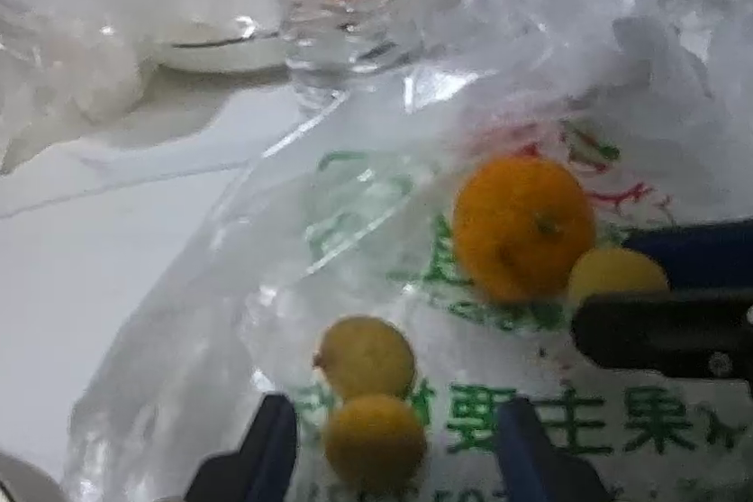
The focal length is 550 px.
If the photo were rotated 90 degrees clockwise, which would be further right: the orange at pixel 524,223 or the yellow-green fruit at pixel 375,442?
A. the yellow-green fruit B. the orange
B
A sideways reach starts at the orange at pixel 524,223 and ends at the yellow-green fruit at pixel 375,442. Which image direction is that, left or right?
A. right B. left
B
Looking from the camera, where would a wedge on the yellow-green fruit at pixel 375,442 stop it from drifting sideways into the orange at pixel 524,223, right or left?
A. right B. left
A
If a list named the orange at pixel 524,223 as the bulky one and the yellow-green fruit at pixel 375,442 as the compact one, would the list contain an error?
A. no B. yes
A
